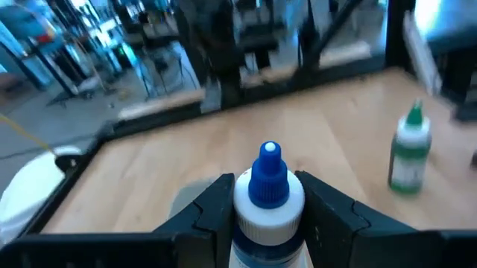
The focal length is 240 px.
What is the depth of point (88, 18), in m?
3.771
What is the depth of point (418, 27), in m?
0.441
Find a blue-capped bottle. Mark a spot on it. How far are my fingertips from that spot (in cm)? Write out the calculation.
Where the fingertips would meet: pixel (262, 179), depth: about 11.0 cm
Blue-capped bottle: pixel (266, 195), depth: about 8.1 cm
Forward = object depth - fingertip depth = 8.1 - 11.0 = -2.9 cm
Right of the fingertips: about -0.1 cm
Down from the fingertips: about 0.1 cm
Distance = sqrt(forward^2 + right^2 + down^2) = sqrt((-2.9)^2 + (-0.1)^2 + 0.1^2) = 2.9 cm
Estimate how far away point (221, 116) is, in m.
0.567
